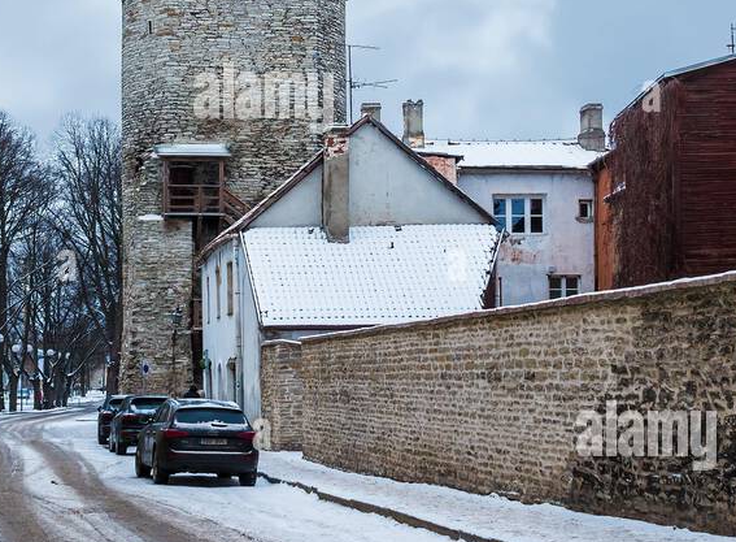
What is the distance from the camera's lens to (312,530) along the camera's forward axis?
17.8 metres

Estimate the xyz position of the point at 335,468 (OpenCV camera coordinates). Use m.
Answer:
(-0.60, 3.56, 30.46)

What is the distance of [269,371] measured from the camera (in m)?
37.9

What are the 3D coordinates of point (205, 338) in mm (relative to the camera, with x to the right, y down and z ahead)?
(-5242, 2177, 53827)

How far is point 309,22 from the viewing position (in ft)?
190

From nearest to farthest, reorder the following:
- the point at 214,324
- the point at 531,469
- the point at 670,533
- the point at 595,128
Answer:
1. the point at 670,533
2. the point at 531,469
3. the point at 214,324
4. the point at 595,128

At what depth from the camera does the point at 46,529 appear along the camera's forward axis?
17.5 metres

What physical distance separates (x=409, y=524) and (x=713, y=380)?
188 inches

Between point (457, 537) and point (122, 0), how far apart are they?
152 feet

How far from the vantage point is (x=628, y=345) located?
16.6 meters

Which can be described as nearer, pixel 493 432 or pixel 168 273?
pixel 493 432

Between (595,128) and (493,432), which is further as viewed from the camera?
(595,128)

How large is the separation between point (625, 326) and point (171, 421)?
11654mm

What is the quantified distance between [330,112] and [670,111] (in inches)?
1432

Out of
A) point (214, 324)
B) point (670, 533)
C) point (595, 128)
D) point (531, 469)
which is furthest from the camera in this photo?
point (595, 128)

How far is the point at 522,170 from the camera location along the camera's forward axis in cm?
5674

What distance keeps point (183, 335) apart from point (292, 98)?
9.12 metres

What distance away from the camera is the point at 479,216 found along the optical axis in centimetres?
4607

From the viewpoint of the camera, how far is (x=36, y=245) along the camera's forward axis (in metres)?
77.6

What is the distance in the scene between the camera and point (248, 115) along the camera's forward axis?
2260 inches

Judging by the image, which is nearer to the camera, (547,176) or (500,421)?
(500,421)

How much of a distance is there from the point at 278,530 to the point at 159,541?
1.92 metres

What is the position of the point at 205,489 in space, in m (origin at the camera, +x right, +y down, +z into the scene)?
(-2.48, 3.32, 25.61)
